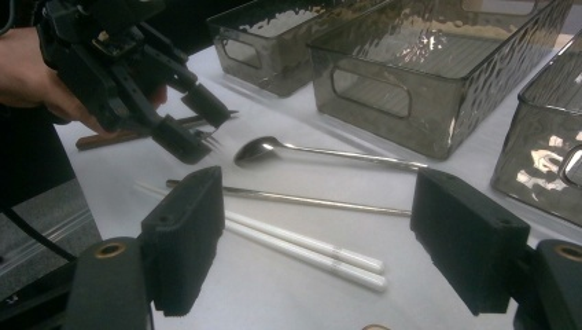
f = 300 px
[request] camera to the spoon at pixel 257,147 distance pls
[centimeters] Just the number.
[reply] 29.3
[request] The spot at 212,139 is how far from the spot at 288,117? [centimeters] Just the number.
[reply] 9.0
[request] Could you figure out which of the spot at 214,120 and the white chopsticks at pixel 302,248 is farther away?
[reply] spot at 214,120
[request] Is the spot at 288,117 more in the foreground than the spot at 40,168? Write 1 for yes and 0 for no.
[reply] 1
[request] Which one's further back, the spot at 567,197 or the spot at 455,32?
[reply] spot at 455,32
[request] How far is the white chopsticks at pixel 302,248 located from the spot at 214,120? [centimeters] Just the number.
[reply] 14.7
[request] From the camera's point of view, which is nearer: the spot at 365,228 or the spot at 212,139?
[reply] spot at 365,228
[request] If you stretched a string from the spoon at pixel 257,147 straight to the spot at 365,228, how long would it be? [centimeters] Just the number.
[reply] 13.2
